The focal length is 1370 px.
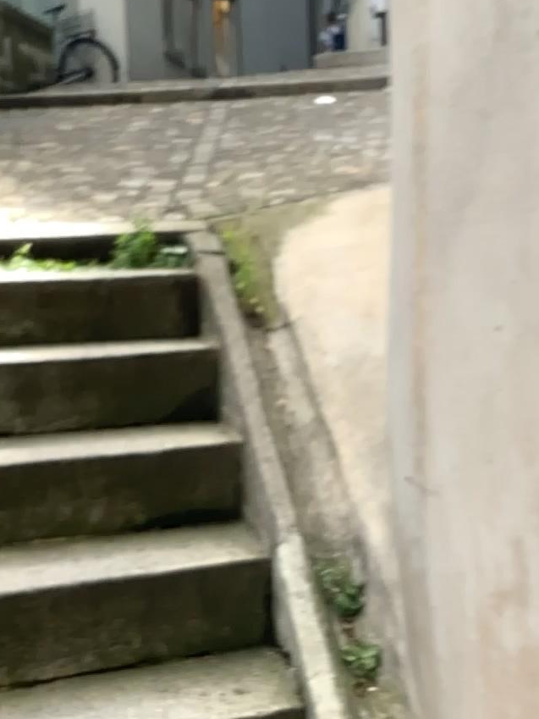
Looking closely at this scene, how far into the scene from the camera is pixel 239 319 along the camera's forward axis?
3.49m

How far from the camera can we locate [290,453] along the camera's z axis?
295cm

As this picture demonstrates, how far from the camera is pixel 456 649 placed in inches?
73.8

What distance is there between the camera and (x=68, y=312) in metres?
3.49

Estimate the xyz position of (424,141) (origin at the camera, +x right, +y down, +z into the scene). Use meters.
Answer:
(0.21, -0.30, 1.91)

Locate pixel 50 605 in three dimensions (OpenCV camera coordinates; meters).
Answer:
(-0.41, 0.45, 2.49)

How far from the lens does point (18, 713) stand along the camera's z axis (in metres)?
2.32

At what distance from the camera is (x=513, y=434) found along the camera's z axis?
1799 millimetres

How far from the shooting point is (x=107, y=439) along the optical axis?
2960 millimetres

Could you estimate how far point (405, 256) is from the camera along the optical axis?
193 centimetres

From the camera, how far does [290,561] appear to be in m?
2.60
